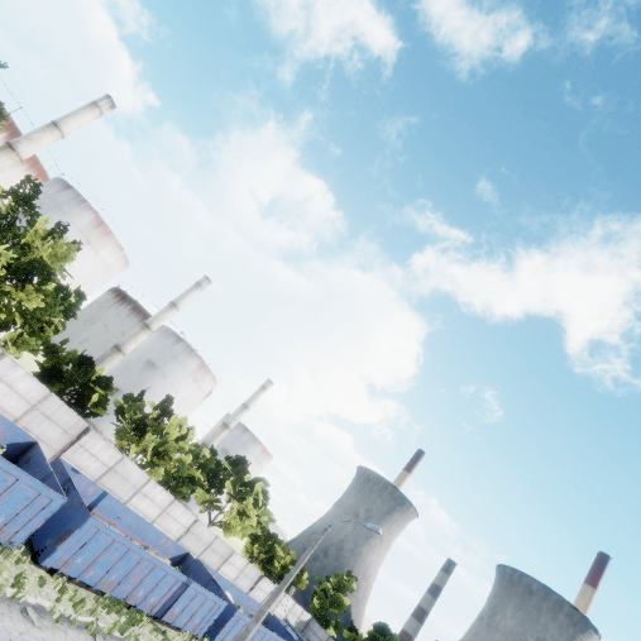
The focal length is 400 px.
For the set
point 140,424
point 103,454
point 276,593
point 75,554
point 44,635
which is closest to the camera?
point 44,635

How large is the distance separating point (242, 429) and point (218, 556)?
1815 inches

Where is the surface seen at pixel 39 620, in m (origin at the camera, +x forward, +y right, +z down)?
(11.25, -8.44, 8.97)

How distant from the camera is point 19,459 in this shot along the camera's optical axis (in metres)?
15.6

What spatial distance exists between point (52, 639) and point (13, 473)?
4962mm

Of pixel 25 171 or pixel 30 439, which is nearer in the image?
pixel 30 439

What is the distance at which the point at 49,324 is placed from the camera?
24.0 m

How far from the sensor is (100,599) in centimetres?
1545

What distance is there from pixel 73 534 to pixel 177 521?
14.0m

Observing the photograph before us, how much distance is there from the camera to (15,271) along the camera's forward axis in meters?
17.0

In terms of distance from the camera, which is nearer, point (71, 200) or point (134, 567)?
point (134, 567)

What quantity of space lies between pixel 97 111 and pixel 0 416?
38.8 metres

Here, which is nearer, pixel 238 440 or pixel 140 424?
pixel 140 424

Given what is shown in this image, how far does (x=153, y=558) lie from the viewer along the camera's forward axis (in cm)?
1690

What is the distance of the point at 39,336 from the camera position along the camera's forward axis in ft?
79.0

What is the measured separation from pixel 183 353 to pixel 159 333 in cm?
577

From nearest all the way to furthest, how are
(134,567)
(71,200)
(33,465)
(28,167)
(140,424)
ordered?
(33,465) < (134,567) < (140,424) < (71,200) < (28,167)

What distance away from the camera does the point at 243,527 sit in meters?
35.0

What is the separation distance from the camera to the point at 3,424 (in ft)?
49.3

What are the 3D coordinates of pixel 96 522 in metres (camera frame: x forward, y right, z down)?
(14.45, -8.50, 7.64)

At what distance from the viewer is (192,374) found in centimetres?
5981

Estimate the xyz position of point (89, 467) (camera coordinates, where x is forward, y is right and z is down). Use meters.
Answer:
(20.78, -12.59, 7.94)

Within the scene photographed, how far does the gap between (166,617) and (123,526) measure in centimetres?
489
